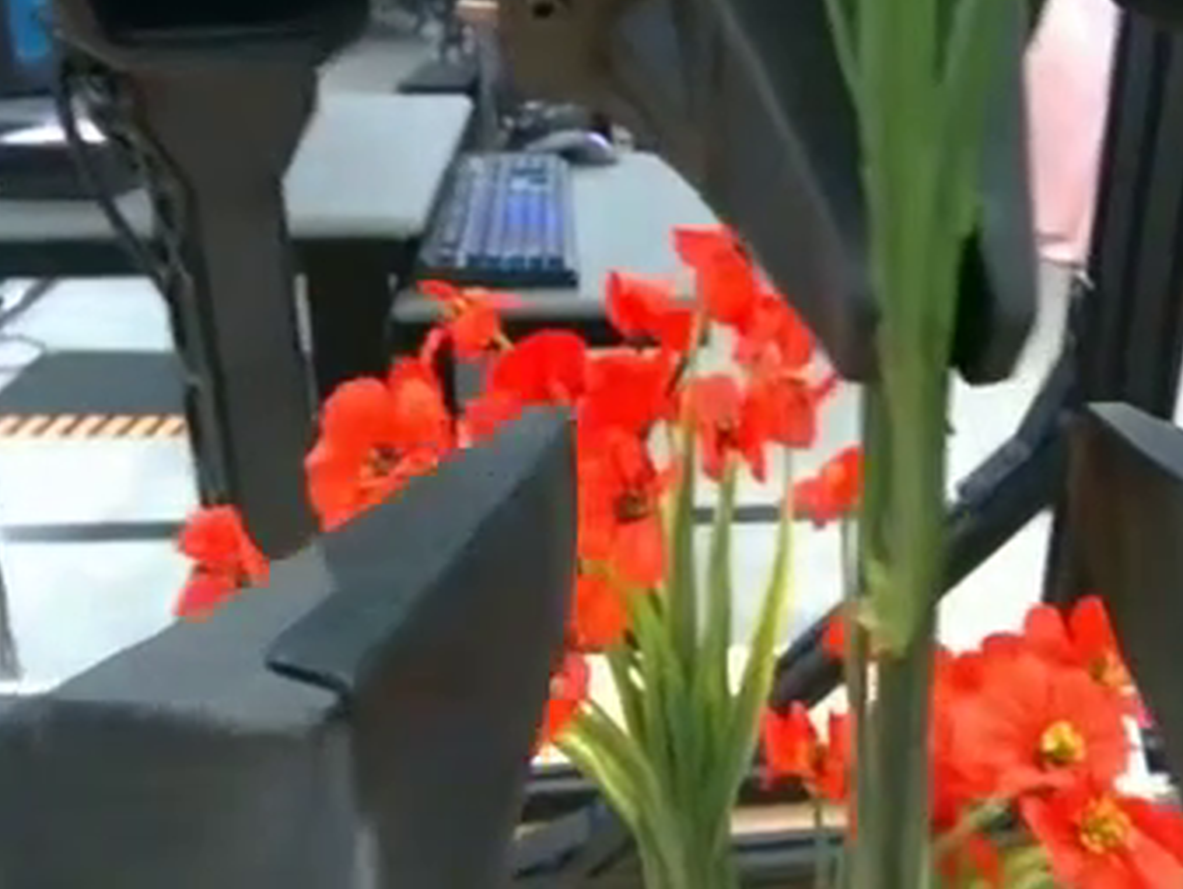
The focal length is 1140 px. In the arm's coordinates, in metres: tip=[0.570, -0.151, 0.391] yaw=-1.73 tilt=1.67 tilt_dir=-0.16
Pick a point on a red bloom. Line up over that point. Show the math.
Red bloom: at (1104, 831)
Going straight down, the gripper lands at: (831, 475)
Gap right in the image ≈ 0.061 m
Gap up in the image ≈ 0.073 m (measured parallel to the ground, though from here the point appears below the landing spot)
Image right, in the arm's axes = (cos(yaw), sin(yaw)) = (cos(-1.73), sin(-1.73)) = (-0.159, -0.987)
Image up, in the arm's axes = (-sin(yaw), cos(yaw)) = (0.987, -0.159)
Move = gap right * image right + gap up * image up = 0.061 * (-0.159, -0.987) + 0.073 * (0.987, -0.159) = (0.062, -0.072) m
New position = tip + move = (0.570, -0.151) + (0.062, -0.072) = (0.632, -0.223) m
Distance to move = sqrt(0.062^2 + (-0.072)^2) = 0.095 m
Lined up to begin with (within 0.02 m)? 0.095 >= 0.02, so no
